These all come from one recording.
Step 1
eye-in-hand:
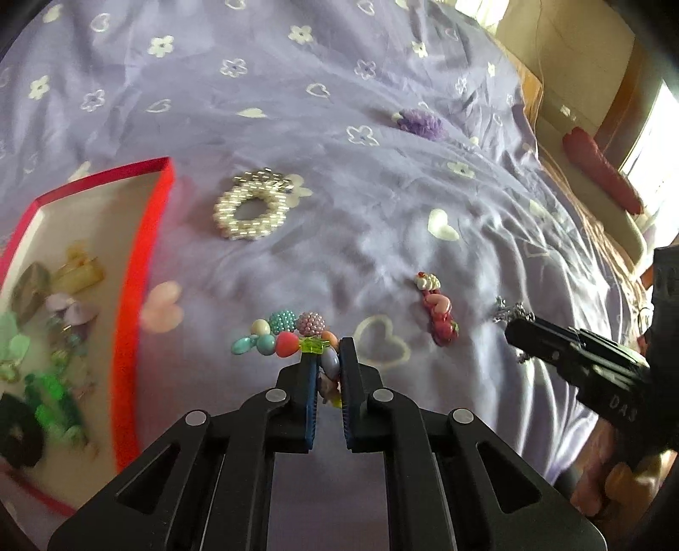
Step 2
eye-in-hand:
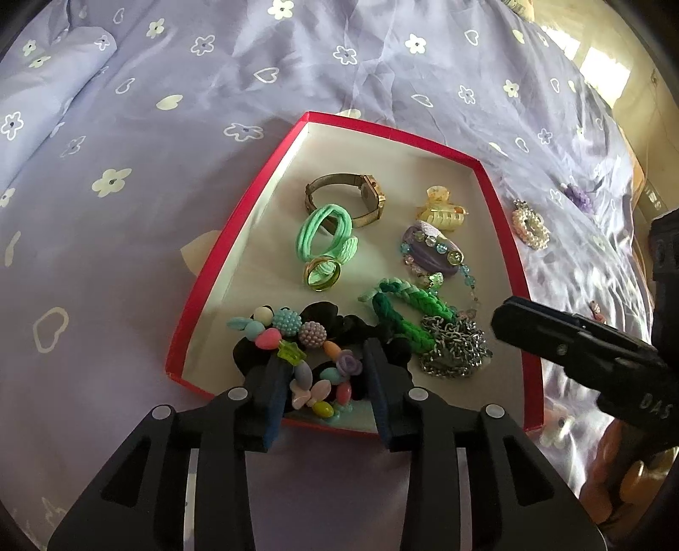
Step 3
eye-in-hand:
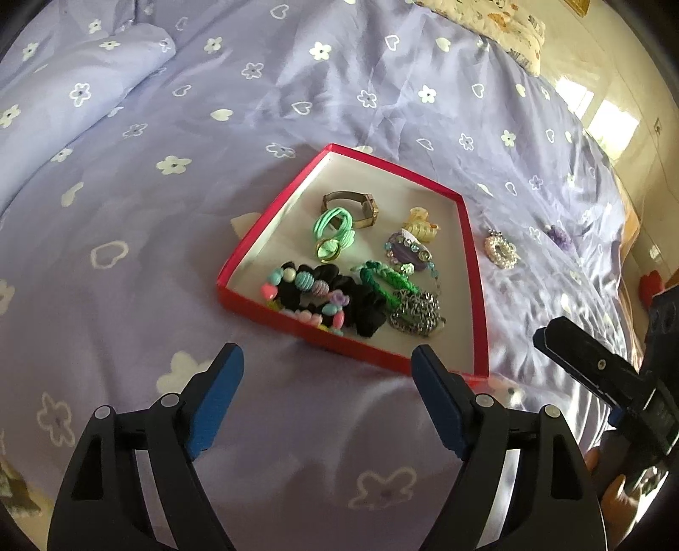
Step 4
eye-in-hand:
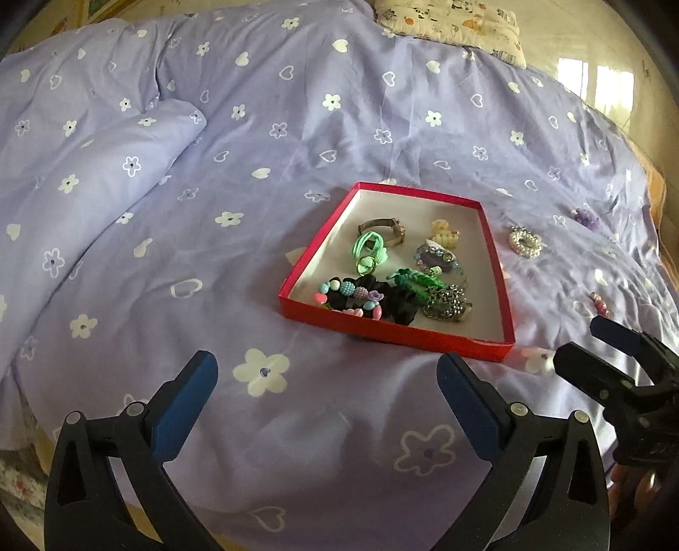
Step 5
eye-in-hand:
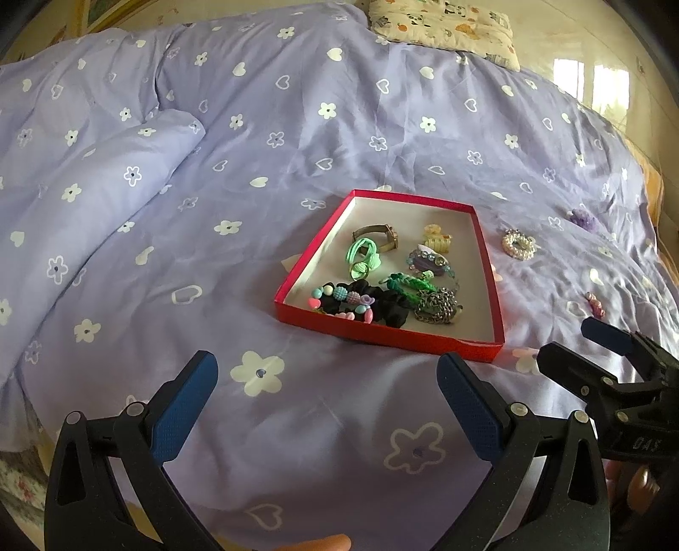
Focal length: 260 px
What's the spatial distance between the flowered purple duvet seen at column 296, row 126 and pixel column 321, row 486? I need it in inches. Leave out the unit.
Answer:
24.8
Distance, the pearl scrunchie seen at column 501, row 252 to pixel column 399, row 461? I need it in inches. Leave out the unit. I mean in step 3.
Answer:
13.1
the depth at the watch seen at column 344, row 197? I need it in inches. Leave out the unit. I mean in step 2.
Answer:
8.3
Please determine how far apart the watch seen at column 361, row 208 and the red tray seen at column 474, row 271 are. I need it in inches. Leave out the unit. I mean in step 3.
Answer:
5.8
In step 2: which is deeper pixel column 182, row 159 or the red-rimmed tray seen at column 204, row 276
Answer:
pixel column 182, row 159
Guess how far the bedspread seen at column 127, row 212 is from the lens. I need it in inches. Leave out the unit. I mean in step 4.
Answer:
15.5
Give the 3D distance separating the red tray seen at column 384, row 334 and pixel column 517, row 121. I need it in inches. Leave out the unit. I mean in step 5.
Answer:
27.1
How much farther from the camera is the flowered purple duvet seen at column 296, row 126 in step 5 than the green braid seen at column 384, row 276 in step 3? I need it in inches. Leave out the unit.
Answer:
11.6
